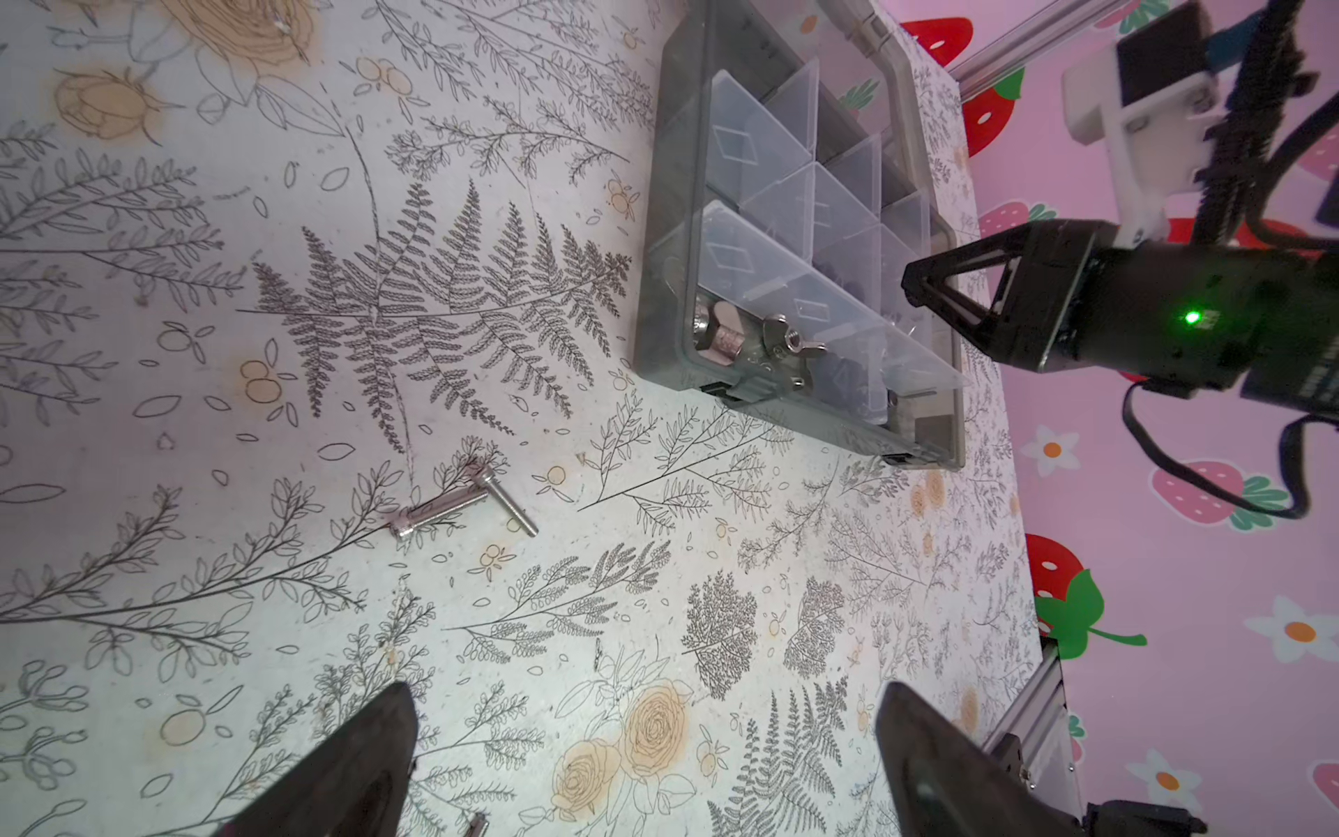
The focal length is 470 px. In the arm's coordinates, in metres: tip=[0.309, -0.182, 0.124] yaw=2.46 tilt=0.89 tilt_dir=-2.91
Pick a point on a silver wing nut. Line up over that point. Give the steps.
Silver wing nut: pixel (790, 340)
Where the gripper would land: (479, 617)
Offset right in the image ≈ 0.184 m
Offset up in the image ≈ 0.145 m
Image right, in the arm's axes = (cos(yaw), sin(yaw)) = (cos(2.46), sin(2.46)) = (-0.777, 0.630)
Image up, in the arm's axes = (-sin(yaw), cos(yaw)) = (-0.630, -0.777)
Move = offset right * image right + offset up * image up = 0.184 * (-0.777, 0.630) + 0.145 * (-0.630, -0.777) = (-0.234, 0.003) m
New position = tip + move = (0.309, -0.182) + (-0.234, 0.003) = (0.075, -0.179) m
Distance to move = sqrt((-0.234)^2 + 0.003^2) = 0.234 m
Lined up already (within 0.02 m)? 0.234 >= 0.02, so no
